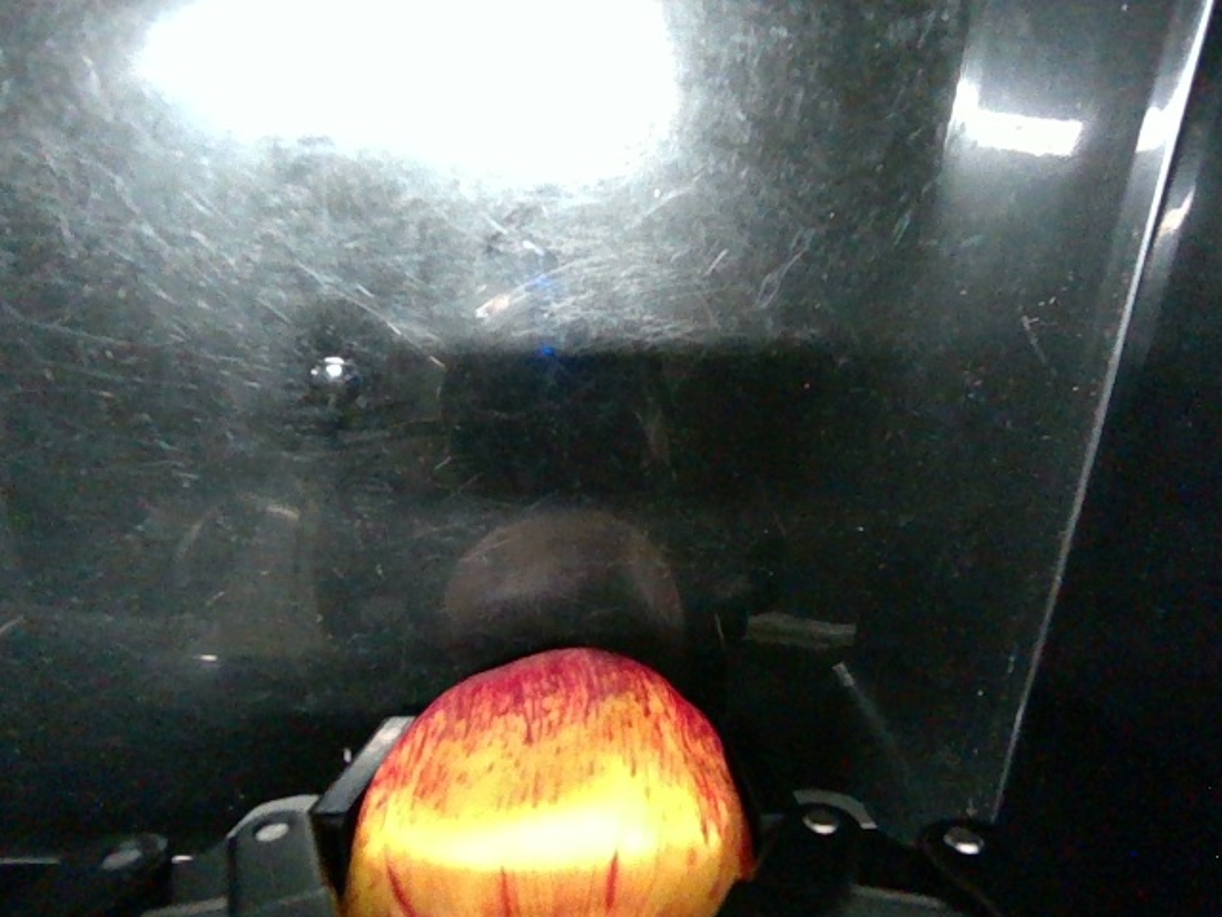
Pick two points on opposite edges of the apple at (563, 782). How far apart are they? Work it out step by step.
Physical size ≈ 5.7 cm
Endpoints: (371, 782), (732, 782)
Size in the image = 732 − 371 = 361 px
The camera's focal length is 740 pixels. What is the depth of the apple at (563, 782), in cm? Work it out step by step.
Distance = focal length × physical size ÷ size in the image = 740 × 5.7 ÷ 361 = 11.7 cm
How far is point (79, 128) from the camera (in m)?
0.119
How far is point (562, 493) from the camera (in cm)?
14.2
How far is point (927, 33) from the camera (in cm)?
12.4
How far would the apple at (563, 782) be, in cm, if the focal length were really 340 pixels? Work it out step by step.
Distance = focal length × physical size ÷ size in the image = 340 × 5.7 ÷ 361 = 5.4 cm
